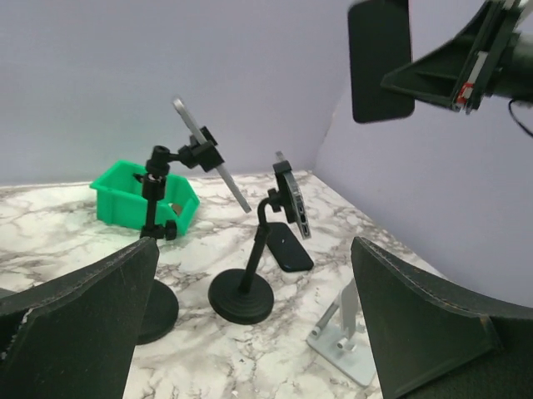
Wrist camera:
For the fingertips to be even with the low white stand located at column 334, row 341, the arm must advance 9 cm.
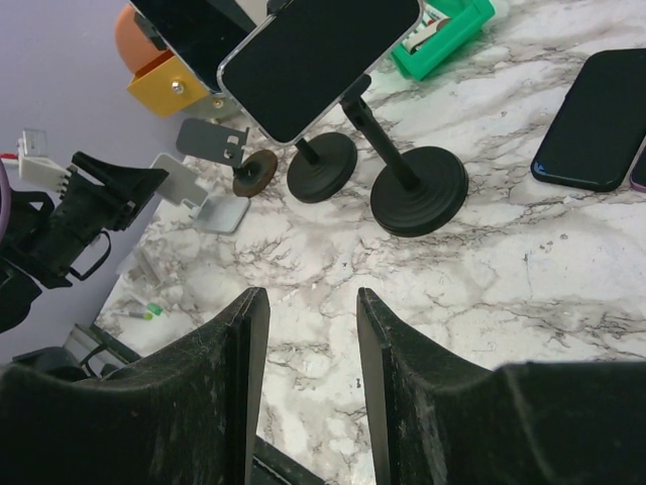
For the fingertips to be even with the black stand located at column 420, row 189, the arm must advance 24 cm.
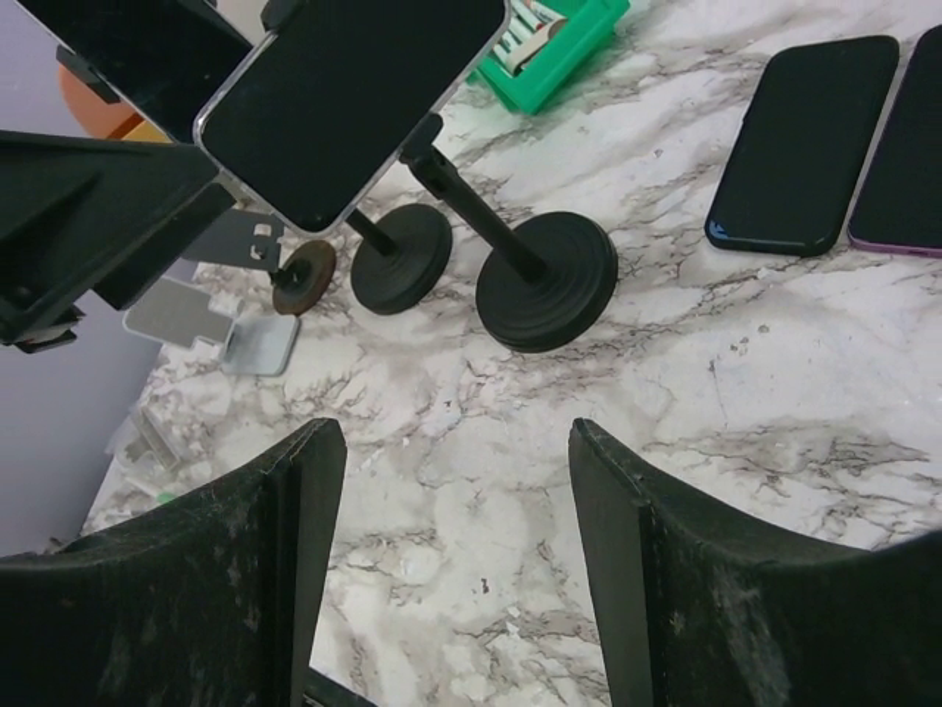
For the fingertips to be even with the black stand located at column 548, row 280, the arm must advance 23 cm.
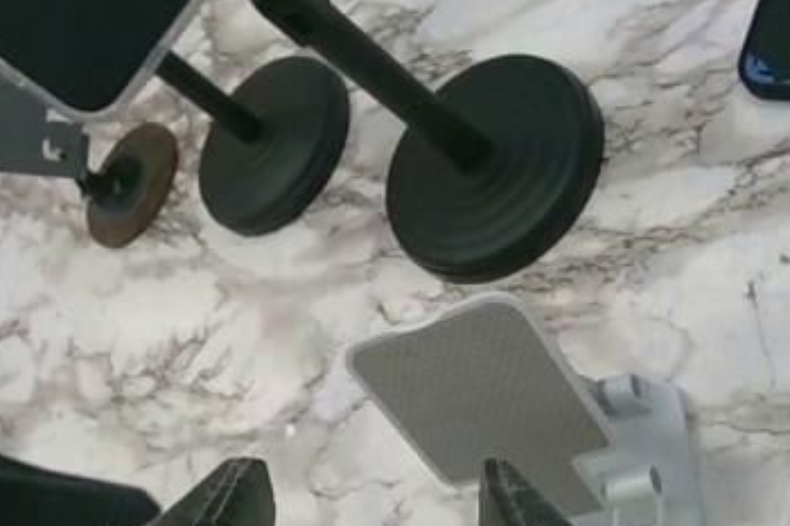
For the fingertips to be even with the small grey stand located at column 477, row 384, the arm must advance 8 cm.
